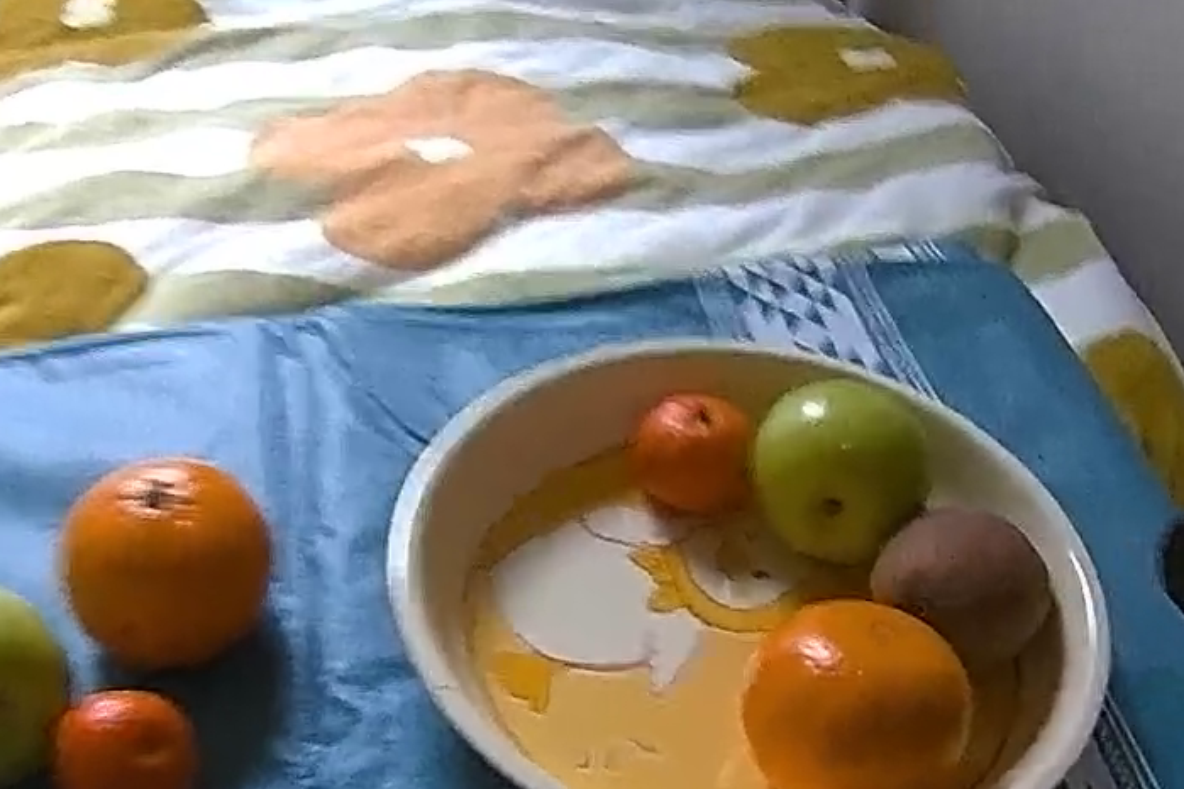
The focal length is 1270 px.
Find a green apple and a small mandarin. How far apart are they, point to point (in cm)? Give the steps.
Green apple: at (839, 444), depth ≈ 35.4 cm
Small mandarin: at (690, 452), depth ≈ 38.0 cm
Difference in the image plane ≈ 4.0 cm
Depth difference = 38.0 - 35.4 = 2.6 cm
Total distance = sqrt(difference in the image plane^2 + depth difference^2) = sqrt(4.0^2 + 2.6^2) = 4.8 cm
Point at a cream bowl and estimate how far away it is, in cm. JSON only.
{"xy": [441, 639], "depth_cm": 33.0}
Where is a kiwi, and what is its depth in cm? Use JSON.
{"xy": [966, 579], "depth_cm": 32.4}
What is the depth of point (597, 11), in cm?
114.3
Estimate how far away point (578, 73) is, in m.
1.05
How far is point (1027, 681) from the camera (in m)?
0.34
